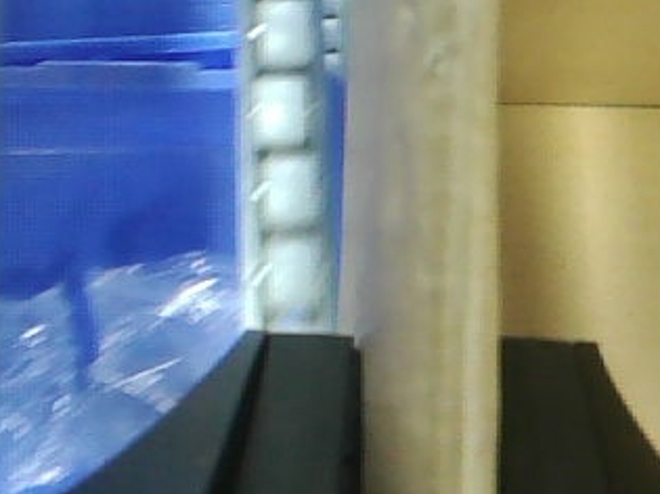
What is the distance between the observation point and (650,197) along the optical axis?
1.063ft

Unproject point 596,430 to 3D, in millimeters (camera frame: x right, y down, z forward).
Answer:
(24, 17, 95)

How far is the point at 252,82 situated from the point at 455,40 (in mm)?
322

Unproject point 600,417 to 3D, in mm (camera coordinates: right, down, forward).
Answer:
(25, 16, 97)

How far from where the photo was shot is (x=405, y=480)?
89mm

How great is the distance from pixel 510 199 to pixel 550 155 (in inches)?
0.77

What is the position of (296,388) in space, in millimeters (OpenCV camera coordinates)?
(-3, 14, 103)

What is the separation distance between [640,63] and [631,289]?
0.072 meters

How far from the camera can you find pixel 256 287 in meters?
0.364

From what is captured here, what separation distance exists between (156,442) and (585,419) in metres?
0.039

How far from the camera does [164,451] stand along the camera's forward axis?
0.300 feet

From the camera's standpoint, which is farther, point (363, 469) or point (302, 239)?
point (302, 239)

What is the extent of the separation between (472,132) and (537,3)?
0.182 metres

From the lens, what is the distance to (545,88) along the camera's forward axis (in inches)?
12.49

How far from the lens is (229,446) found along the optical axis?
0.092 meters

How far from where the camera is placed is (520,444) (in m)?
0.092

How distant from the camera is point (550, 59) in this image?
29.2 cm

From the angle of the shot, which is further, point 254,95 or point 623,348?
point 254,95

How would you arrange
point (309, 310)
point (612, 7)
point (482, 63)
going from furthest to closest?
point (309, 310)
point (612, 7)
point (482, 63)

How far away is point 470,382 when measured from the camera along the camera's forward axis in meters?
0.087

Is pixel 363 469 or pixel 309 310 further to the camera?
pixel 309 310

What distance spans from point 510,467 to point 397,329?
0.050 feet

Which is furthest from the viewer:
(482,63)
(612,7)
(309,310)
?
(309,310)
